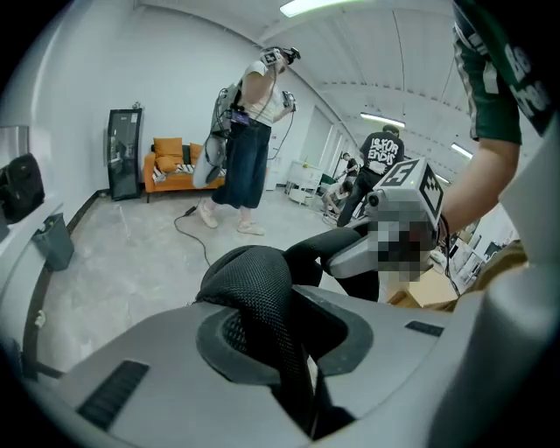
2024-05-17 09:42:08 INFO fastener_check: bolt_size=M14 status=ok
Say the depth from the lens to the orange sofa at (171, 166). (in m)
1.26 meters
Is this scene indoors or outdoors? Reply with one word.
Indoors
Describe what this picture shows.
A wide-angle view over a grey gripper with black mesh material in it, in a bright white room where people stand with wearable equipment and handheld devices near an orange sofa.
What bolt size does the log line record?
M14
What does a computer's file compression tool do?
Makes files take up less space
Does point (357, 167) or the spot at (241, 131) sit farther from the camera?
Point (357, 167)
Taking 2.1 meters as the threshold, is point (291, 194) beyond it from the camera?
Yes
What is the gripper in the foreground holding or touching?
A piece of black mesh fabric is between the gripper's jaws.
